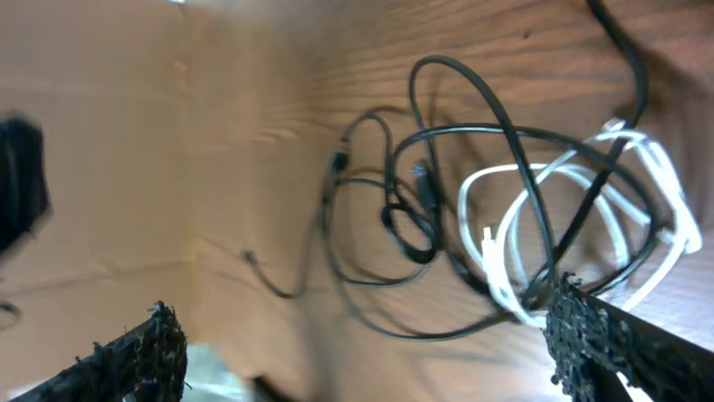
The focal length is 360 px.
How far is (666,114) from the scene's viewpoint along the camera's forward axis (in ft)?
0.592

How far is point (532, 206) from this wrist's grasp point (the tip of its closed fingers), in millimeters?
186

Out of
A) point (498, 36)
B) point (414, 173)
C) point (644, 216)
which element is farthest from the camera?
point (414, 173)

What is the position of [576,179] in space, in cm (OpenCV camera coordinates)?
(13.3, -1.2, 21.4)

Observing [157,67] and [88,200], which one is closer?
[88,200]

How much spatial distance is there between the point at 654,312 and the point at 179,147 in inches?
34.76

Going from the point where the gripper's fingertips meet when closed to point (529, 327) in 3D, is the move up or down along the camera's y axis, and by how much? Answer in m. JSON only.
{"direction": "down", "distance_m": 0.052}

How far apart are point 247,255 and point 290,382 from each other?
0.213m

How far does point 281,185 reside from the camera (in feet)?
1.641

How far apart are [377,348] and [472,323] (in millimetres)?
126

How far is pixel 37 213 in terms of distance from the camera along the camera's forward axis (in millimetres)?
227

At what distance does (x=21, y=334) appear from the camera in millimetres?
694

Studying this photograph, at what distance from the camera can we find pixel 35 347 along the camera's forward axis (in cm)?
70.8

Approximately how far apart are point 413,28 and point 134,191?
73.5cm

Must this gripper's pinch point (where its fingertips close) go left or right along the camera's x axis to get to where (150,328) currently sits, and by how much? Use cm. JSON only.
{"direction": "left", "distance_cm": 4.7}

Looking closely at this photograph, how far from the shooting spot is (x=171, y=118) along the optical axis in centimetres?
82.8

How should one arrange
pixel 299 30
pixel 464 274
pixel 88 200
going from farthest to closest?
pixel 88 200 > pixel 299 30 > pixel 464 274

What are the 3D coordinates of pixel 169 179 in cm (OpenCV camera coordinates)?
(-42.7, -4.5, 83.6)

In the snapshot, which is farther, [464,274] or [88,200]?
[88,200]

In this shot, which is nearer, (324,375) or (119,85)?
(324,375)

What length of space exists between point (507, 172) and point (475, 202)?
0.033 metres

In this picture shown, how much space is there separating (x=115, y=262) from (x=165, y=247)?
0.103 meters

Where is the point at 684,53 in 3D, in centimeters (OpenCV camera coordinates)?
(16.0, -7.1, 17.4)

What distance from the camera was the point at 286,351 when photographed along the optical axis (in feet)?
1.730

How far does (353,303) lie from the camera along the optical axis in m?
0.394

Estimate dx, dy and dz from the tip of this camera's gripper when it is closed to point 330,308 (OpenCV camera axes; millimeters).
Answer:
(-27, 95, 333)

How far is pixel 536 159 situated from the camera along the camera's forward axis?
232 mm
